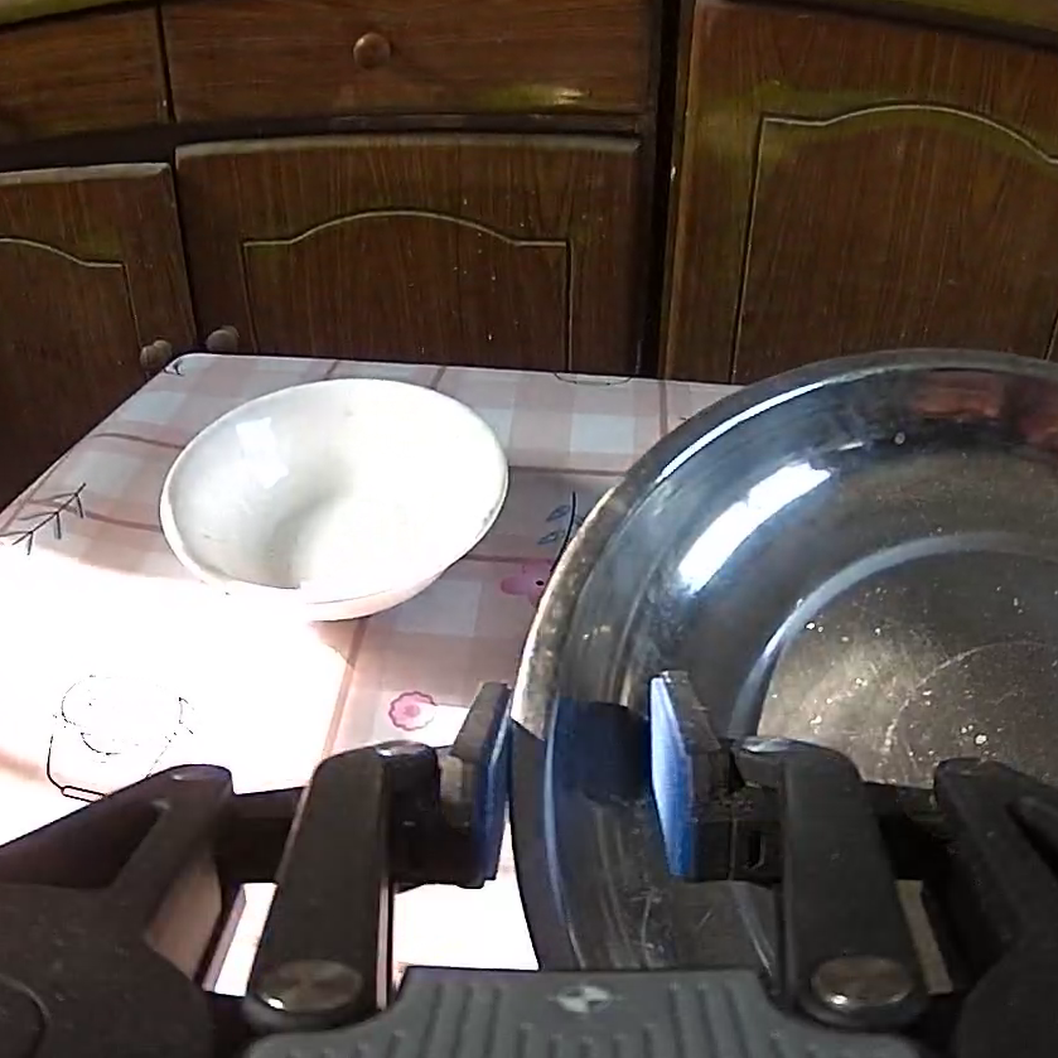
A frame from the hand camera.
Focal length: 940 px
Which way across the photo must the steel bowl seen at [899, 560] be dragged so that it reaches the white bowl seen at [325, 497]? Answer right or left.
left
The white bowl seen at [325, 497] narrower than 11 cm? Yes or no?
no
hey, quick one: if someone slid the white bowl seen at [325, 497] over to the steel bowl seen at [899, 560], would it be getting closer to the camera or farther from it?
closer
